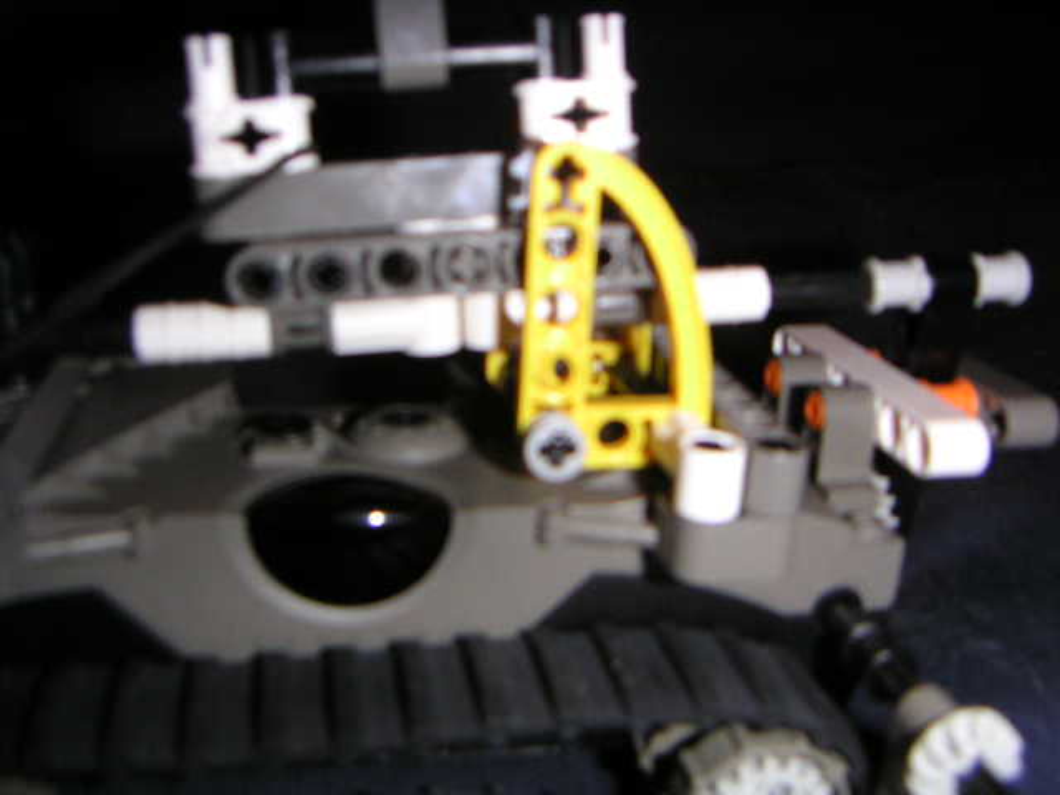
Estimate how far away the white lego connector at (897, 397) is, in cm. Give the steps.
Opposite edges: (773, 338), (985, 470)
True size ≈ 3.7 cm
Size in pixels = √((985 - 773)² + (470 - 338)²) = 250 px
Focal length ≈ 1130 px
Depth = focal length · true size / size in pixels = 1130 · 3.7 / 250 = 16.7 cm
